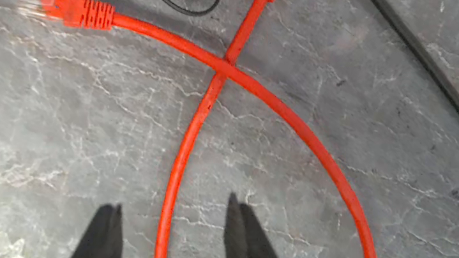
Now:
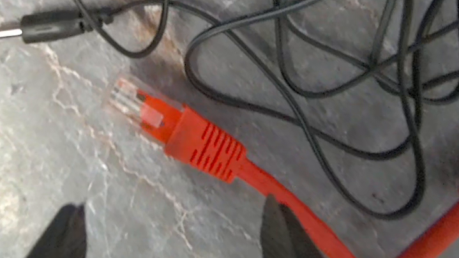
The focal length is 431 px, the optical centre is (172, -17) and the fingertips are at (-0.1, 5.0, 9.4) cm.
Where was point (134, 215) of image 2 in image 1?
[65, 85]
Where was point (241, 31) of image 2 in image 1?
out of view
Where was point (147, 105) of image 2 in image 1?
out of view
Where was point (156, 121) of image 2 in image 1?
[51, 4]
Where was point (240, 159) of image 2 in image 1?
[111, 11]
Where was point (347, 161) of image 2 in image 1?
out of view
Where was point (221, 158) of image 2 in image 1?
[101, 15]
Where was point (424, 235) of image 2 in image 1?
[240, 23]
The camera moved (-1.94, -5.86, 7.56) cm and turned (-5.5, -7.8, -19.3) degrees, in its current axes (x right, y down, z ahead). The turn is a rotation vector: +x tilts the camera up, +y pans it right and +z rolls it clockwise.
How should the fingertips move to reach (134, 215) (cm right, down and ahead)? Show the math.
In image 1: (65, 85)
Lens distortion: small
With the camera's turn undone = (65, 85) rotated by (5.5, 7.8, 19.3) degrees = (106, 11)
Shift in y = 11 - 215 = -204 px
Pixels from centre = 11 - (-17) = 28 px
Depth = (focal length * move down - pixels from centre * move ahead) / shift = (431 * (-5.86) - 28 * 7.56) / (-204) = (-2525.66 - 211.68) / (-204) = -2737.34 / (-204) = 13.4 cm
Right of the camera ≈ -1.2 cm
Down from the camera ≈ 6.8 cm
Offset = (right, down, depth) - fingertips = (-1.2, 6.8, 13.4) - (-0.1, 5.0, 9.4) = (-1.1, 1.8, 4.0) cm
Between the fingers? no
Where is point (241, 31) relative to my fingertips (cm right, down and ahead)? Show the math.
In image 1: out of view, so can't triangulate
Estimated depth ≈ 13.4 cm
Right of the camera = (x - centre x) * depth / focal length = (241 - 172) * 13.4 / 431 = 2.1 cm
Down from the camera = (y - centre y) * depth / focal length = (31 - (-17)) * 13.4 / 431 = 1.5 cm
Offset = (right, down, depth) - fingertips = (2.1, 1.5, 13.4) - (-0.1, 5.0, 9.4) = (2.2, -3.5, 4.0) cm
Between the fingers? no
